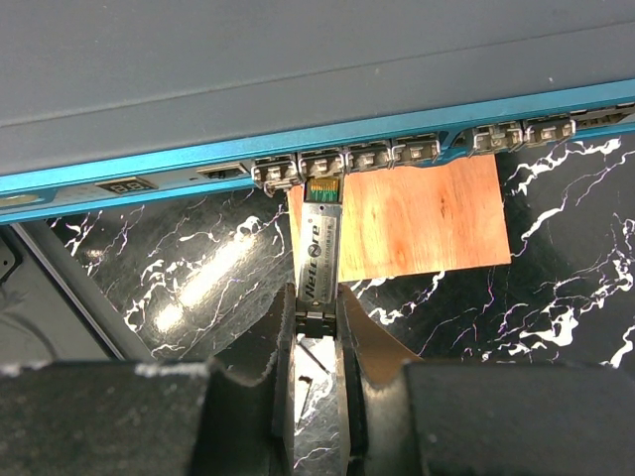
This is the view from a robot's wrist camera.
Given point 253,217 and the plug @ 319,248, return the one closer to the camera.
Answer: the plug @ 319,248
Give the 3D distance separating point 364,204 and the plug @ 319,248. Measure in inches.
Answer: 11.6 in
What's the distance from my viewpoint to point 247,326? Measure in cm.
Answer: 44.0 cm
